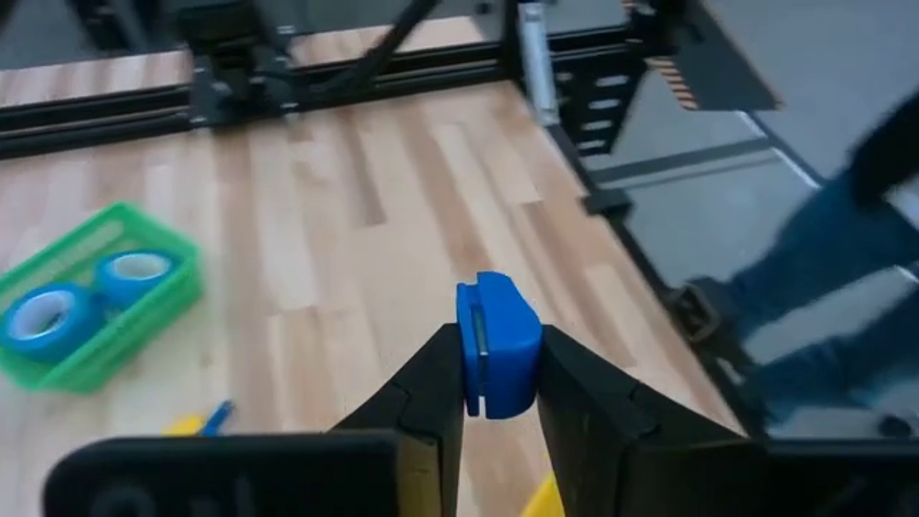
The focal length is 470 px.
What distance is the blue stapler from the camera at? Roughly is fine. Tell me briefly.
9 cm, roughly.
